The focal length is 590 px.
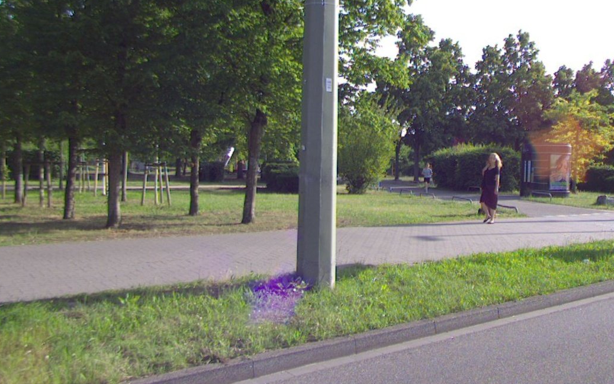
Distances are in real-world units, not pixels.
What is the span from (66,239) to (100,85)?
257 centimetres

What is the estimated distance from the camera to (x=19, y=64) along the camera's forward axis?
40.1 feet

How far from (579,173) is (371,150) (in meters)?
23.1

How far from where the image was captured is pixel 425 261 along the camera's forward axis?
27.0 feet

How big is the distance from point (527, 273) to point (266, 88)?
6.16 metres

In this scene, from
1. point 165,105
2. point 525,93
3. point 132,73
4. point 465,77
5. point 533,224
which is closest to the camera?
point 132,73

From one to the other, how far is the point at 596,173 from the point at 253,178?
3637cm

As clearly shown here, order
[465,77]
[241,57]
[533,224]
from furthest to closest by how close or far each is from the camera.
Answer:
[465,77] → [533,224] → [241,57]

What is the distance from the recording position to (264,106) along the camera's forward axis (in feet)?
36.6

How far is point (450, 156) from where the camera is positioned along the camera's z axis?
3654 cm

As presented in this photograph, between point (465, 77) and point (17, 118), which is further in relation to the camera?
point (465, 77)

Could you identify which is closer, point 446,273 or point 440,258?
point 446,273

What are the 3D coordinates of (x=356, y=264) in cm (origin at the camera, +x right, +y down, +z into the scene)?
(68, 94, 800)

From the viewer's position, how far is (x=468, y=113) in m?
58.3

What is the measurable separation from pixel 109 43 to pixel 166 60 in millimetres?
1120

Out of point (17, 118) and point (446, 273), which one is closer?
point (446, 273)

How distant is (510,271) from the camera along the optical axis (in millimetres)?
7652

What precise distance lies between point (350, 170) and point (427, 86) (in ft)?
65.2

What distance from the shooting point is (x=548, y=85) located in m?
49.0

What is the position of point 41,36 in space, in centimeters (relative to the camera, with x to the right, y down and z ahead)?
(-466, -265, 1096)

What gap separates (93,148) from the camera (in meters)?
11.7

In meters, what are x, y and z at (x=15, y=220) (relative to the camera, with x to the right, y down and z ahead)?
(-5.95, 0.55, 12.86)

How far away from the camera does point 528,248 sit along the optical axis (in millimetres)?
9446
